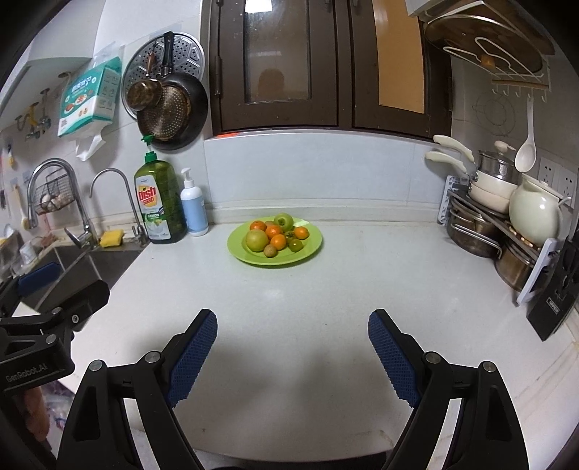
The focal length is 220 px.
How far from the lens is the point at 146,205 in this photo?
48.8cm

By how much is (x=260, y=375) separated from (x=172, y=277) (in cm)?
29.8

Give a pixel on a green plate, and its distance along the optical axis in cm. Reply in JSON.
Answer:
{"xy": [311, 250], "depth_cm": 47.9}

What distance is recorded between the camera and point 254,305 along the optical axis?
370 millimetres

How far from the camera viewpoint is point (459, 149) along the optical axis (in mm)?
434

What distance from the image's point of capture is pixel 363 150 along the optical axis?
0.547 m

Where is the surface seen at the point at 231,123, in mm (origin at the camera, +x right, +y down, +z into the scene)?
(-180, -372, 568)

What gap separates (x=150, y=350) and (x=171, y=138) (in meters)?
0.513

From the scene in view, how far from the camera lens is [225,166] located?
573 millimetres

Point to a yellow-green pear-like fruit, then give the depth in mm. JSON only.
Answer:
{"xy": [257, 239], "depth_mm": 482}

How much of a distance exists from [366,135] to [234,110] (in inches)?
15.15

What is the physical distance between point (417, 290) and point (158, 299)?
1.666 ft

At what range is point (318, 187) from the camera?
0.609m

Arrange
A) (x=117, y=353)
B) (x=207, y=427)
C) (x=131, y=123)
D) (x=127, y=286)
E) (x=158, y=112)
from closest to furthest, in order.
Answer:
(x=207, y=427) < (x=117, y=353) < (x=127, y=286) < (x=158, y=112) < (x=131, y=123)

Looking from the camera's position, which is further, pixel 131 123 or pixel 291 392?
pixel 131 123

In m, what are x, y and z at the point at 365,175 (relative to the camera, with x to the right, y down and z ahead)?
(0.206, -0.209, 0.585)

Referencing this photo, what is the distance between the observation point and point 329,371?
26.1 cm

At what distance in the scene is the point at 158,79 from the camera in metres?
0.378

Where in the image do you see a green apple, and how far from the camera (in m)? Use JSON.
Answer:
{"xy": [283, 221], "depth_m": 0.555}

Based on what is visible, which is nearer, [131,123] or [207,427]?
[207,427]
